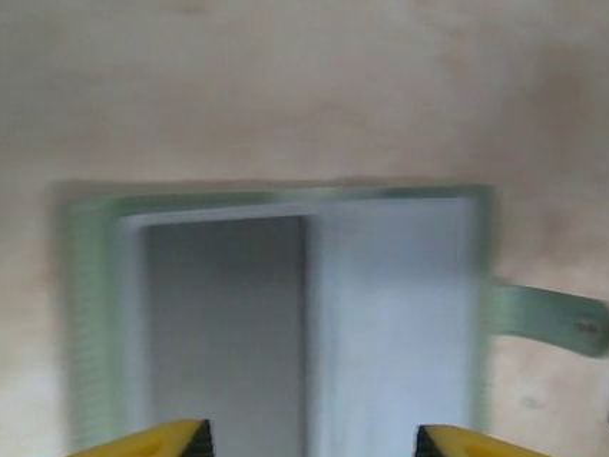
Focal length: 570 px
Given the point at (429,261) and the point at (275,284), return the one closer to the camera.
the point at (275,284)

Given the point at (52,351) and the point at (287,377), return the one closer to the camera.
the point at (52,351)

Given the point at (52,217) and the point at (340,47), return the one closer to the camera.
the point at (52,217)

Please estimate how far the point at (275,284) lies from the point at (52,217). No need to be exact.
about 7 cm

